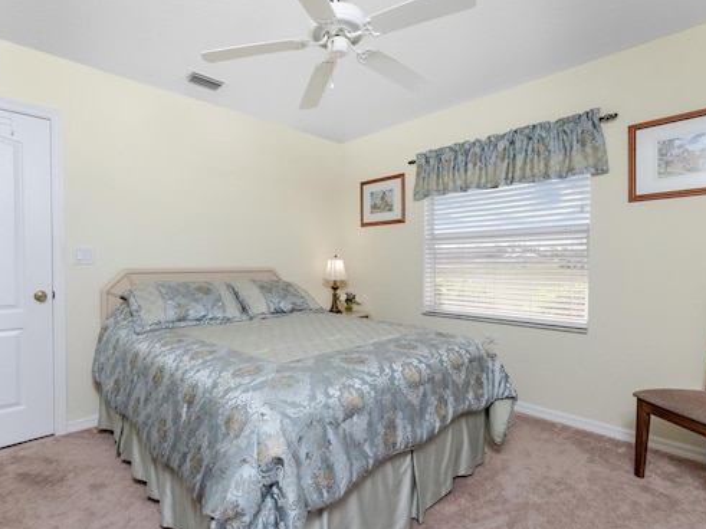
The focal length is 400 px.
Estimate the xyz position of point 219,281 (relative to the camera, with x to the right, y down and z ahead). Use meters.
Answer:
(-1.07, 0.13, 3.20)

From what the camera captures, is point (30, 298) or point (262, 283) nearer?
point (30, 298)

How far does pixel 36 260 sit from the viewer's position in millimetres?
2478

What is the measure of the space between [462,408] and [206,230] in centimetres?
238

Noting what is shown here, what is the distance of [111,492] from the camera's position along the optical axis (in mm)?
1934

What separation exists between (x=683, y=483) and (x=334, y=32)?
2729 mm

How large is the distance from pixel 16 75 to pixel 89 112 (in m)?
0.40

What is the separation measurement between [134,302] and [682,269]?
10.7 ft

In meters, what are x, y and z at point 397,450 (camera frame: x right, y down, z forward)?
(0.17, 0.73, 1.59)

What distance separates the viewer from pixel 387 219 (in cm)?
389

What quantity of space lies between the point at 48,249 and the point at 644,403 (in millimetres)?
3535

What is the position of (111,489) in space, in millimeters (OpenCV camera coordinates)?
(-1190, 1107, 1957)

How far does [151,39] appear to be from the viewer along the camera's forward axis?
2337mm

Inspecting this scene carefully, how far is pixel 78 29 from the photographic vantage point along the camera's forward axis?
2.23m

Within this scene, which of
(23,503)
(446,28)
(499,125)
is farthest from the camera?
(499,125)

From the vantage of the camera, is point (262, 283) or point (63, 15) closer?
point (63, 15)

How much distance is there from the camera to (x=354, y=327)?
243 centimetres

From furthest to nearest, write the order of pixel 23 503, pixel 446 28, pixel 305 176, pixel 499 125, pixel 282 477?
1. pixel 305 176
2. pixel 499 125
3. pixel 446 28
4. pixel 23 503
5. pixel 282 477

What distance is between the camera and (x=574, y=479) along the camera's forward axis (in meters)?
2.10

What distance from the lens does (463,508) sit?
185cm

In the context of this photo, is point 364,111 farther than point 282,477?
Yes

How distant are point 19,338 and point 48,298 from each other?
0.92 feet

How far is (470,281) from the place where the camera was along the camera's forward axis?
3.35 meters
